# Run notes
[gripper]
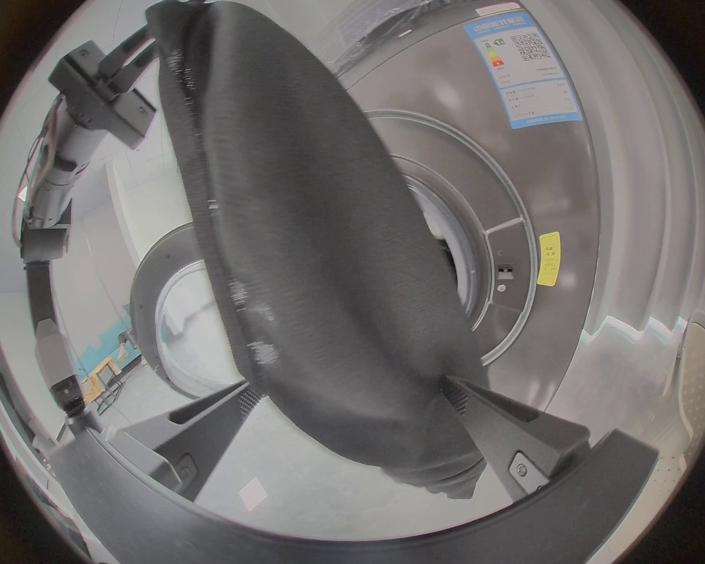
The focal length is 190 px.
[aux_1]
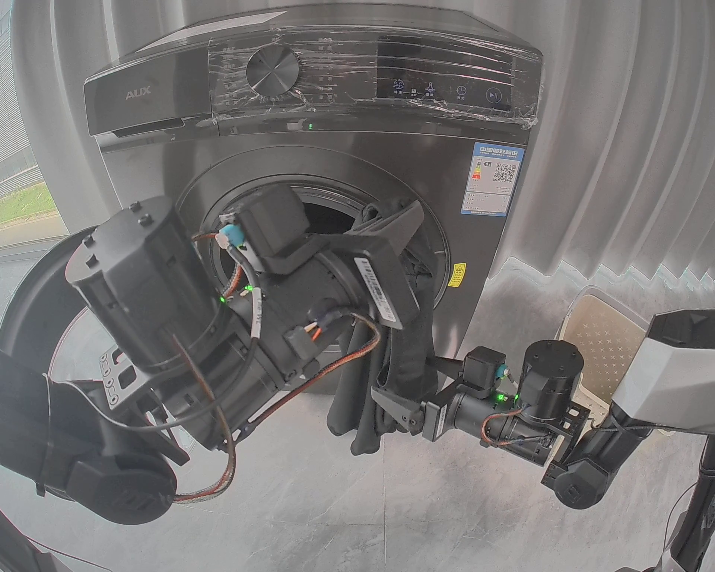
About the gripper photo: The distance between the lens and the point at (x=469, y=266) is 19.8 centimeters.
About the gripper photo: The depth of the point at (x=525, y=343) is 18.0 centimeters.
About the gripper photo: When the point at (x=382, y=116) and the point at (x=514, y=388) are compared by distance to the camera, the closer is the point at (x=382, y=116).
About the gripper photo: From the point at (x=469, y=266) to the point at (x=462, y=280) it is 2.2 centimeters.
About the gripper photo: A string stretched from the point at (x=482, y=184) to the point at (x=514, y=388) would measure 29.4 centimeters.
